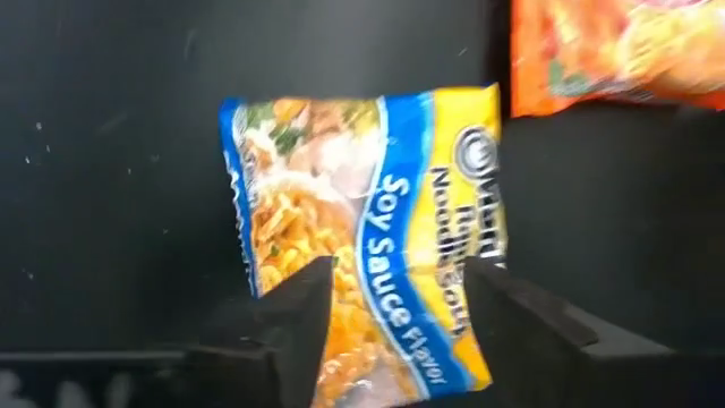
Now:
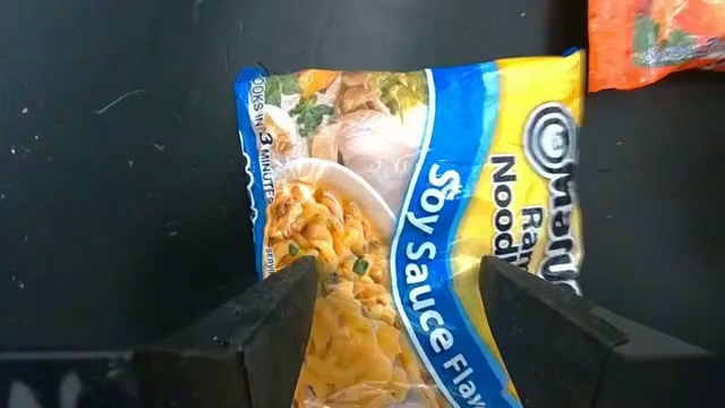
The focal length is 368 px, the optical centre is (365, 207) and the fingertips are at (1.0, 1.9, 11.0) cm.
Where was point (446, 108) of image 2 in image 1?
[395, 129]
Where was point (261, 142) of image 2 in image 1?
[244, 160]
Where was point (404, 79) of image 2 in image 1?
[362, 106]
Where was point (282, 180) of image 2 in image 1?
[265, 192]
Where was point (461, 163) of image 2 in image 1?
[409, 173]
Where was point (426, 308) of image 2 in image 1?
[387, 292]
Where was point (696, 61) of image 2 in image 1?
[592, 95]
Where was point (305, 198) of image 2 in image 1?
[285, 206]
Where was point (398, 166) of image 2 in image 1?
[359, 176]
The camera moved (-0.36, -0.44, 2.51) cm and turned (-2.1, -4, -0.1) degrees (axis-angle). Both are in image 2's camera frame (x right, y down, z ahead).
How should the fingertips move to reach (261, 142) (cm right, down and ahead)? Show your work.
Same point in image 1: (244, 160)
Lens distortion: small
With the camera's turn undone = (244, 160) rotated by (2.1, 4, 0.1) degrees = (271, 147)
Disparity in x = 271 - 261 = 10 px
Pixels from centre = 271 - 365 = -94 px
Depth = (focal length * move right - pixels from centre * move ahead) / disparity = (368 * (-0.36) - (-94) * 2.51) / 10 = (-132.48 - (-235.94)) / 10 = 103.46 / 10 = 10.3 cm
Right of the camera = (x - centre x) * depth / focal length = (261 - 365) * 10.3 / 368 = -2.9 cm
Down from the camera = (y - centre y) * depth / focal length = (142 - 207) * 10.3 / 368 = -1.8 cm
From the fingertips = (right, down, depth) - fingertips = (-2.9, -1.8, 10.3) - (1.0, 1.9, 11.0) = (-3.9, -3.7, -0.7) cm
Between the fingers? no
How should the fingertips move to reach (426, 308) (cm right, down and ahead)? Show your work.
Same point in image 1: (387, 292)
Lens distortion: small
With the camera's turn undone = (387, 292) rotated by (2.1, 4, 0.1) degrees = (413, 278)
Disparity in y = 278 - 308 = -30 px
Pixels from centre = 278 - 207 = 71 px
Depth = (focal length * move down - pixels from centre * move ahead) / disparity = (368 * (-0.44) - 71 * 2.51) / (-30) = (-161.92 - 178.21) / (-30) = -340.13 / (-30) = 11.3 cm
Right of the camera = (x - centre x) * depth / focal length = (426 - 365) * 11.3 / 368 = 1.9 cm
Down from the camera = (y - centre y) * depth / focal length = (308 - 207) * 11.3 / 368 = 3.1 cm
From the fingertips = (right, down, depth) - fingertips = (1.9, 3.1, 11.3) - (1.0, 1.9, 11.0) = (0.9, 1.2, 0.3) cm
Between the fingers? maybe
